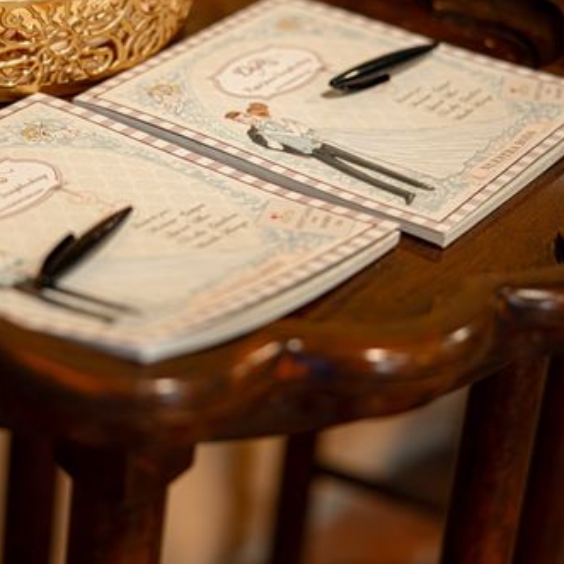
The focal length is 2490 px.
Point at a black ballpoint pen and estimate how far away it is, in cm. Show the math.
Pixel: (377, 69)
Endpoints: (331, 87), (437, 43)
Span in pixels = √((437 - 331)² + (87 - 43)²) = 115 px
Actual span ≈ 7.0 cm
Depth = focal length × actual span / span in pixels = 2490 × 7.0 / 115 = 151.6 cm
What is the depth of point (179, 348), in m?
1.214
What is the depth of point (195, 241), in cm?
131.9
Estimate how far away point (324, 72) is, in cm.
153.8
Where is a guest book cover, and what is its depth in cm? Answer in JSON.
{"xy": [62, 188], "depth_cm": 136.1}
